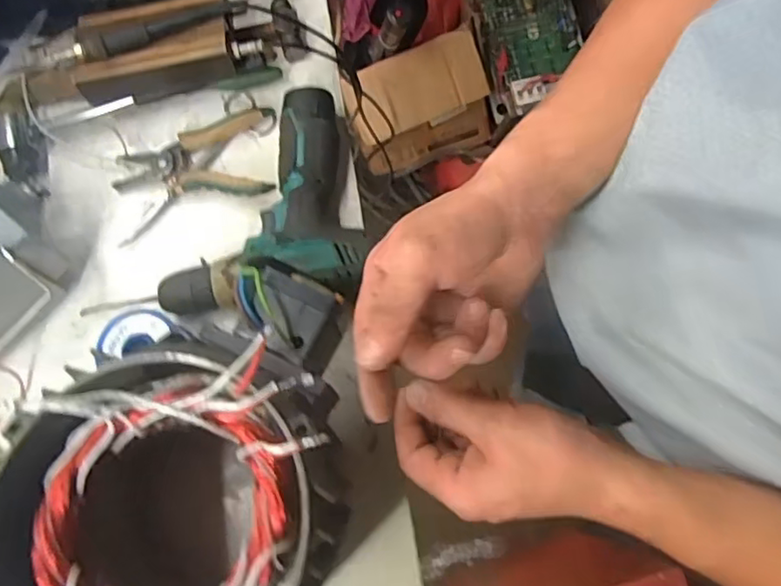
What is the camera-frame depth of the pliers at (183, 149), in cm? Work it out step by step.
Edge pixels: (114, 181), (274, 118)
Physical span across the line of sight ≈ 16.7 cm
Apparent span = √((274 − 114)² + (181 − 118)²) = 172 px
Focal length ≈ 610 px
Depth = focal length × physical span / apparent span = 610 × 16.7 / 172 = 59.2 cm
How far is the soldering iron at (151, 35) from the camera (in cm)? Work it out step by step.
Edge pixels: (40, 54), (243, 12)
Physical span across the line of sight ≈ 19.2 cm
Apparent span = √((243 − 40)² + (54 − 12)²) = 207 px
Depth = focal length × physical span / apparent span = 610 × 19.2 / 207 = 56.6 cm
